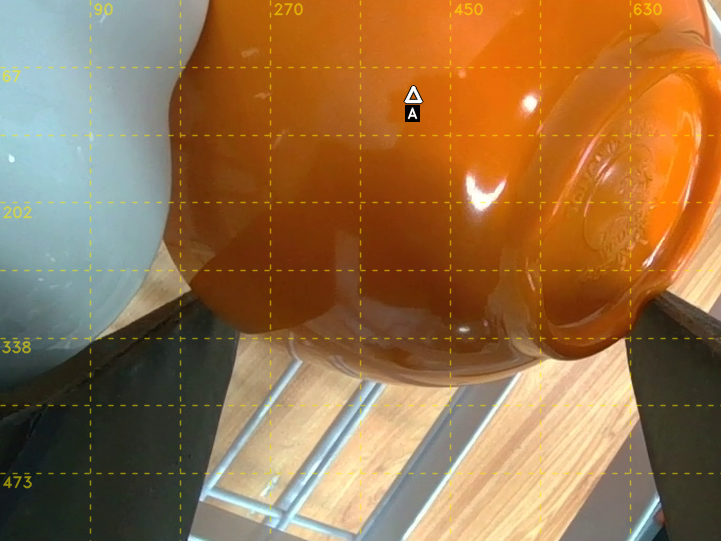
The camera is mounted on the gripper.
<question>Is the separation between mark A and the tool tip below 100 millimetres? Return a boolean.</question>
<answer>true</answer>
